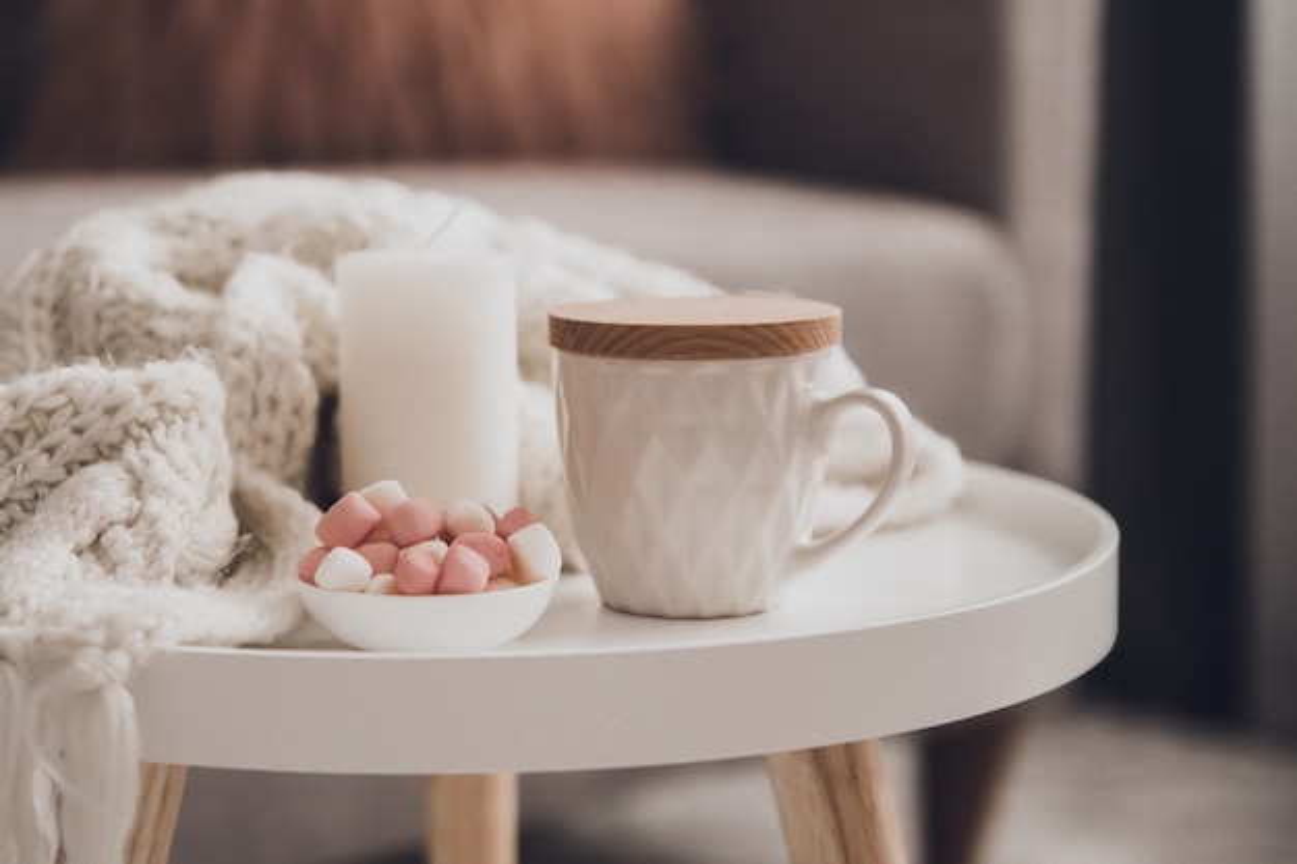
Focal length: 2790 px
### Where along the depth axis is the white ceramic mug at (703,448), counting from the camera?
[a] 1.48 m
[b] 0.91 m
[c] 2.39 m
b

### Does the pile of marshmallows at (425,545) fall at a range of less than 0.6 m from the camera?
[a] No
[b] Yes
a

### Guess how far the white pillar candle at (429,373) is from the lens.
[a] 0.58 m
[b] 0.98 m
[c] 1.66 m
b

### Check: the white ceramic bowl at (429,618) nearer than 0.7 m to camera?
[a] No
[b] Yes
a

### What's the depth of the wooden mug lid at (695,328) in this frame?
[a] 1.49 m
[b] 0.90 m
b

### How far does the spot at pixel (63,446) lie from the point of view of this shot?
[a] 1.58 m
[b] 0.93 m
b

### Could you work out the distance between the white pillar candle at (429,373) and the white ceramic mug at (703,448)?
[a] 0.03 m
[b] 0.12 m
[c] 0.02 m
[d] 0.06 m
b

